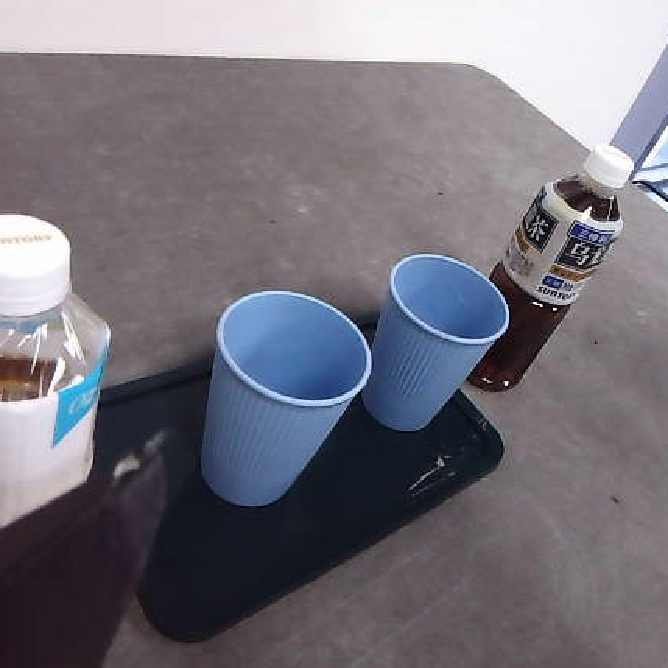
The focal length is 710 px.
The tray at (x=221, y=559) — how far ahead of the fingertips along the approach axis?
approximately 20.7 cm
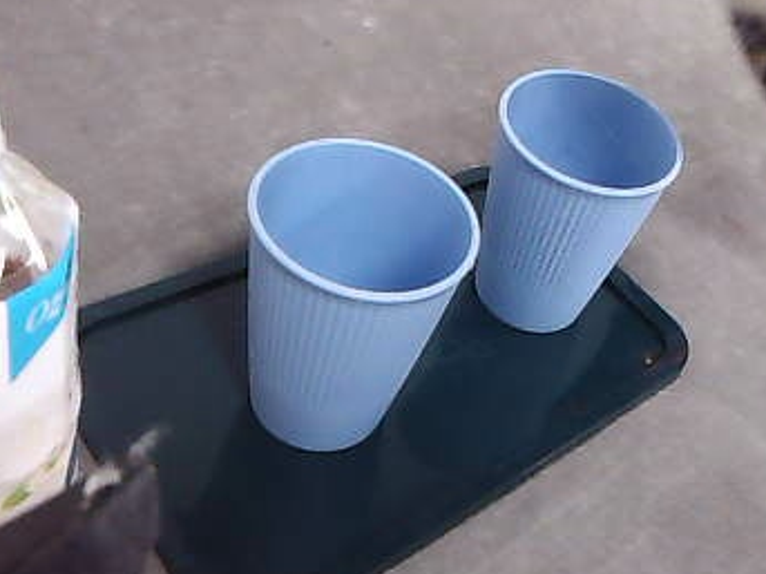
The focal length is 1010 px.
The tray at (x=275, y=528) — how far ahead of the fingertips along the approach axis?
approximately 21.6 cm
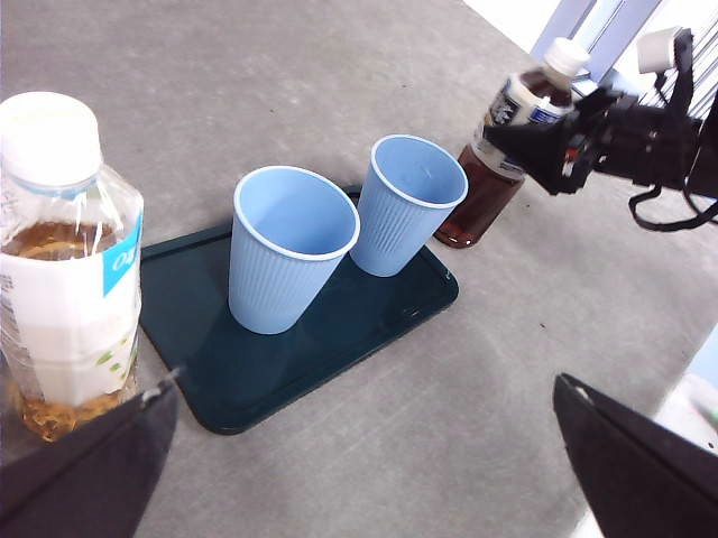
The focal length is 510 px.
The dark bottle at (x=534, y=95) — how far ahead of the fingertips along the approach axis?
approximately 32.4 cm
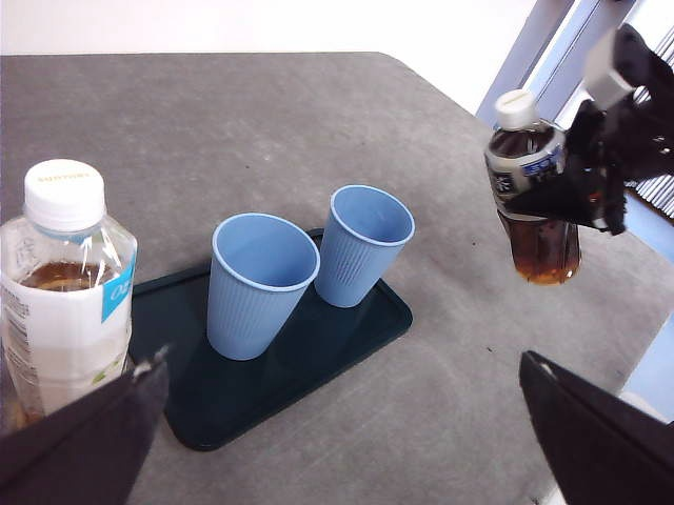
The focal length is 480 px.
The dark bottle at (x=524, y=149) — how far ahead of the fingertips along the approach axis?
approximately 30.6 cm
